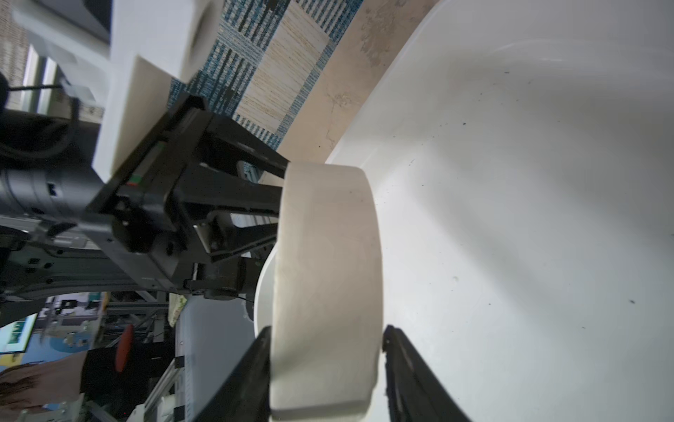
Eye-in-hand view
the spot at (181,386) camera distance	0.687 meters.
3D dist the spot at (552,220) to the spot at (605,61)	0.132 meters.
deeper object, the spot at (212,294) vs the spot at (124,37)	The spot at (212,294).
camera-to-spot at (296,65) distance	0.559 meters.
the spot at (605,61) vs the spot at (347,14) farther	The spot at (347,14).
the spot at (552,220) range from camera	0.201 meters.
Euclidean distance the spot at (296,65) to the spot at (347,14)	0.153 meters.
